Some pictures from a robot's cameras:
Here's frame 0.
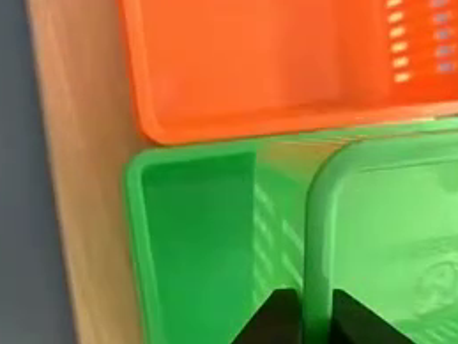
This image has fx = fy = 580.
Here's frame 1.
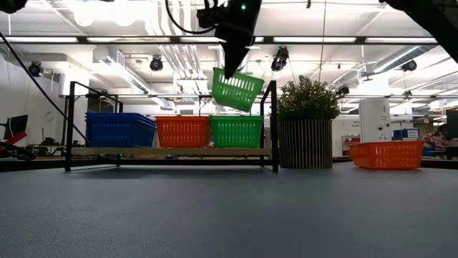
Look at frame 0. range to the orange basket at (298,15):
27.4 cm.
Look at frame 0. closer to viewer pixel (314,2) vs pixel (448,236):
Pixel (448,236).
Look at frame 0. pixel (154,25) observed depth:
25.0 cm.
